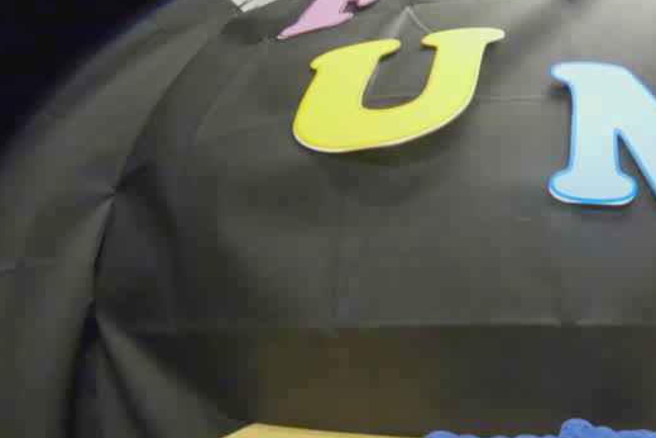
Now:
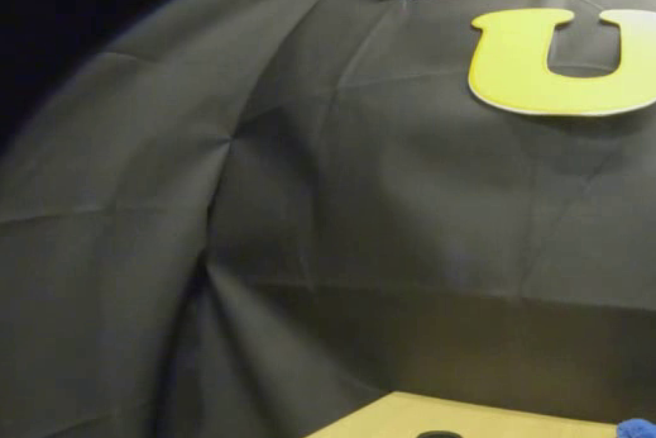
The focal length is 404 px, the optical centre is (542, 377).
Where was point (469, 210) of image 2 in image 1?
[289, 249]
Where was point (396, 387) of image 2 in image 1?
[254, 420]
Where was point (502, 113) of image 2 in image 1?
[315, 153]
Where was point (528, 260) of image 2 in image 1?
[339, 289]
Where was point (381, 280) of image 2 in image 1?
[225, 320]
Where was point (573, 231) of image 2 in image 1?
[376, 257]
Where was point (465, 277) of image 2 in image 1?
[289, 311]
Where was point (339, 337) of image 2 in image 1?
[200, 375]
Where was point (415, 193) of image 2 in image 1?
[246, 237]
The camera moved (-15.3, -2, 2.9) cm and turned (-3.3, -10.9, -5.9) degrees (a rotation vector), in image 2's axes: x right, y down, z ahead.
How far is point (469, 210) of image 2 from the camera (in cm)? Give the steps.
Match in image 1: (289, 249)
Lens distortion: too large to triangulate
Depth by eye ≈ 51.0 cm
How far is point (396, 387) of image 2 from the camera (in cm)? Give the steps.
Match in image 1: (254, 420)
Lens distortion: too large to triangulate
Depth by eye ≈ 62.5 cm
